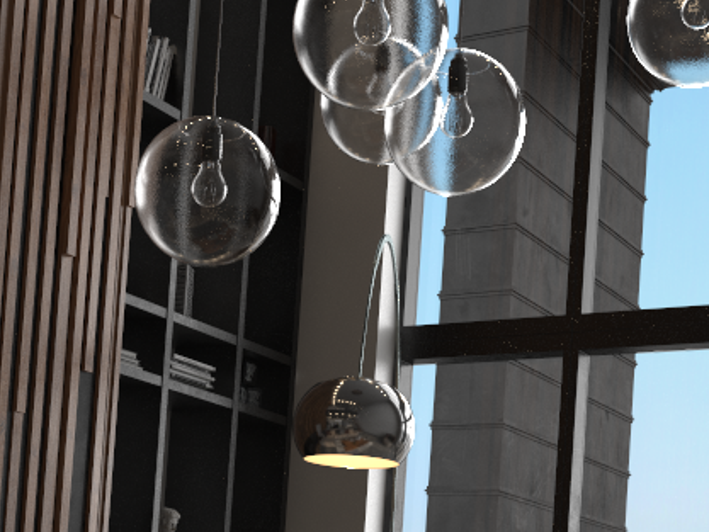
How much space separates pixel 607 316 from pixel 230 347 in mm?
1617

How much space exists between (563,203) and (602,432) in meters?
1.05

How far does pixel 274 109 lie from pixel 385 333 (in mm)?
1248

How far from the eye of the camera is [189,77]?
642 cm

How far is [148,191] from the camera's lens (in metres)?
2.43

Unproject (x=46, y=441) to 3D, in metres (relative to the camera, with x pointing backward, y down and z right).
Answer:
(-5.18, 0.60, -1.08)

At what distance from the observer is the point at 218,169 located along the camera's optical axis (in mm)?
2402

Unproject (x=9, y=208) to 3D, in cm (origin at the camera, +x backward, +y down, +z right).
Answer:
(-517, -19, -117)

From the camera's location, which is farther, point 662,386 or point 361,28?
point 662,386

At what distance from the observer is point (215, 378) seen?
6563 millimetres

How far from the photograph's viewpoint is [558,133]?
6897 mm

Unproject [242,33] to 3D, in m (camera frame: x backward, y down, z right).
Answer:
(-6.96, -1.00, -0.50)

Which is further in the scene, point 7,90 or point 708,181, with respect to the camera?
point 708,181

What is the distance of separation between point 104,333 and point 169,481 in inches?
49.3

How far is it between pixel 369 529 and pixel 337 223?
1425 mm

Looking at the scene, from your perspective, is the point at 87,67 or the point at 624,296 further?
the point at 624,296

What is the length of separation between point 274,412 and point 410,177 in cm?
437

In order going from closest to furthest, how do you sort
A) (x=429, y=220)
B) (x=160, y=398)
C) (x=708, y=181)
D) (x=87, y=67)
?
(x=87, y=67), (x=160, y=398), (x=708, y=181), (x=429, y=220)

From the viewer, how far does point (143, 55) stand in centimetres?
587

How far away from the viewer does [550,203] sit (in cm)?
682

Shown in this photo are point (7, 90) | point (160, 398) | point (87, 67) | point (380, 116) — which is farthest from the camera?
point (160, 398)

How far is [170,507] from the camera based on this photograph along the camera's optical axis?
651cm

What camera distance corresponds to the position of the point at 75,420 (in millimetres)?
5306
